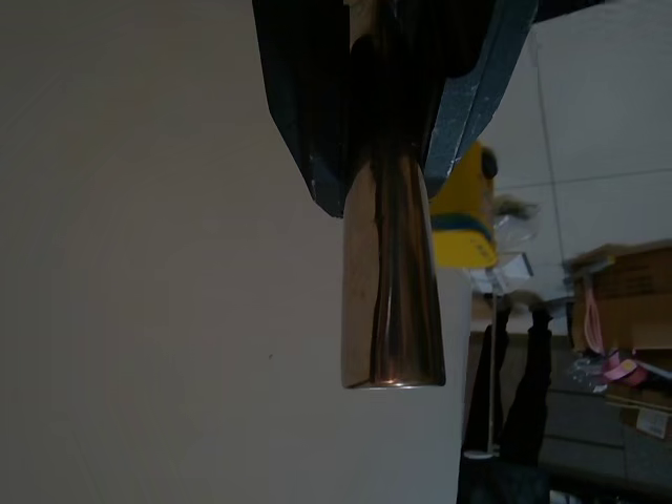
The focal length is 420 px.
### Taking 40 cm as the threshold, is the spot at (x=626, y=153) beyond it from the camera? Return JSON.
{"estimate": true}

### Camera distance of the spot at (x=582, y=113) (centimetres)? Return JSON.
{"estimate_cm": 85.1}

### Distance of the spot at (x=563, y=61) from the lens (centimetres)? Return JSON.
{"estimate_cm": 78.2}

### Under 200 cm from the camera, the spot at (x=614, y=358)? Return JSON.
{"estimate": true}

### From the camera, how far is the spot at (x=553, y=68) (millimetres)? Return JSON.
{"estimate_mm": 796}

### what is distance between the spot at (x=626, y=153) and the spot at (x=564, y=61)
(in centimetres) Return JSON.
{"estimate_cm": 28.1}

